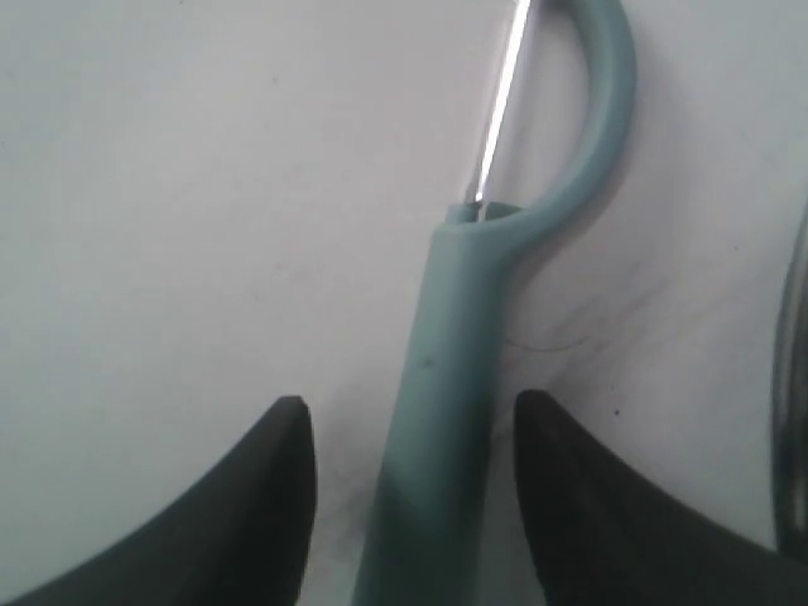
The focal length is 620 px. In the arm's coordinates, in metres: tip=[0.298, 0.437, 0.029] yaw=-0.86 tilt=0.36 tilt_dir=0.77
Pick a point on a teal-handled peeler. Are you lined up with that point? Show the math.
Teal-handled peeler: pixel (442, 418)
Going straight down, the gripper lands at: (411, 450)
Offset right in the picture ≈ 0.006 m
Offset up in the picture ≈ 0.007 m
Picture right, in the arm's axes = (cos(yaw), sin(yaw)) = (cos(-0.86), sin(-0.86)) = (0.652, -0.758)
Picture up, in the arm's axes = (-sin(yaw), cos(yaw)) = (0.758, 0.652)
Move = offset right * picture right + offset up * picture up = 0.006 * (0.652, -0.758) + 0.007 * (0.758, 0.652) = (0.009, 0.000) m
Target = tip + move = (0.298, 0.437) + (0.009, 0.000) = (0.307, 0.437) m
Distance to move = sqrt(0.009^2 + 0.000^2) = 0.009 m
Lined up (within 0.02 m)? 0.009 < 0.02, so yes
